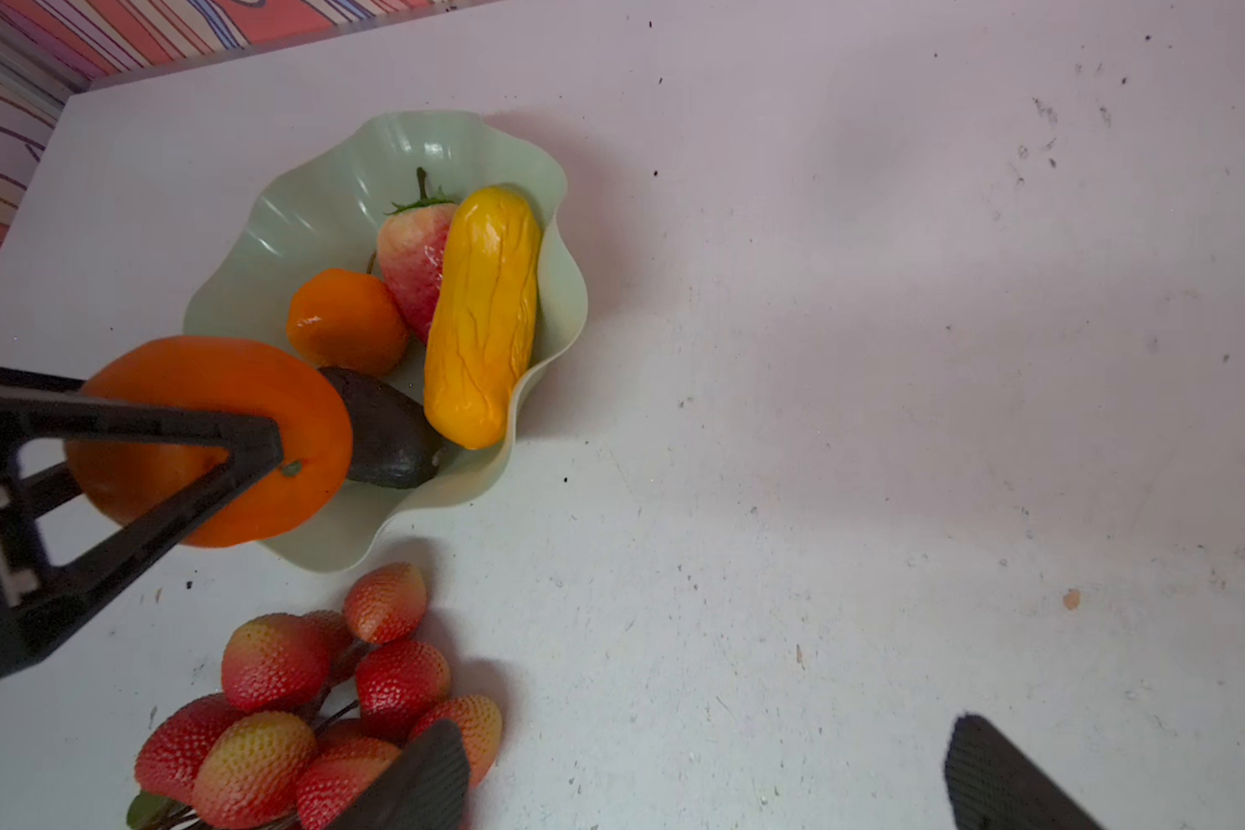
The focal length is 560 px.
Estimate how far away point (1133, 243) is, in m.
0.258
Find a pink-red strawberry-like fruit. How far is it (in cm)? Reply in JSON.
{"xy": [404, 675], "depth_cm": 25.3}
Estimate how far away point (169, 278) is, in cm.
42.5
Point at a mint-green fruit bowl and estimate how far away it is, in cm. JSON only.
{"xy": [320, 208], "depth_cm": 33.1}
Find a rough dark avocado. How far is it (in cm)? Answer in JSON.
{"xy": [398, 445], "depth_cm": 28.1}
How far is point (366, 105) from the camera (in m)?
0.424
